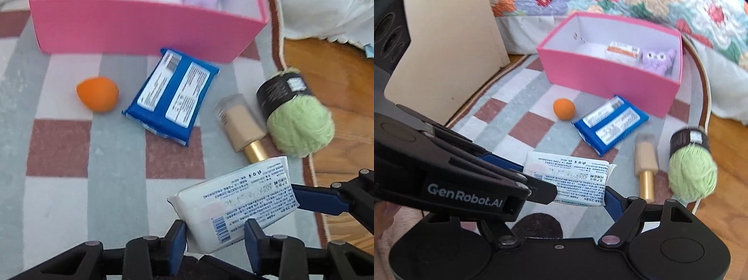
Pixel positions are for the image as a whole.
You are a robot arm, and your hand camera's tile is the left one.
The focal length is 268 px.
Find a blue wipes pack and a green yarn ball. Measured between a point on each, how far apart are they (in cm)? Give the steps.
Blue wipes pack: pixel (173, 96), depth ≈ 32.0 cm
Green yarn ball: pixel (297, 119), depth ≈ 31.6 cm
Offset in the image plane ≈ 15.6 cm
Depth offset = 32.0 - 31.6 = 0.4 cm
Distance = sqrt(offset in the image plane^2 + depth offset^2) = sqrt(15.6^2 + 0.4^2) = 15.6 cm
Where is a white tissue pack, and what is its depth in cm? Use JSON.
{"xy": [240, 202], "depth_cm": 14.4}
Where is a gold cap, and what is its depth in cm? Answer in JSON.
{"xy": [257, 151], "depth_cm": 33.0}
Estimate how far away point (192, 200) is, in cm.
13.7
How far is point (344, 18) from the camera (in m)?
0.422
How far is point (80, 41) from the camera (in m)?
0.282
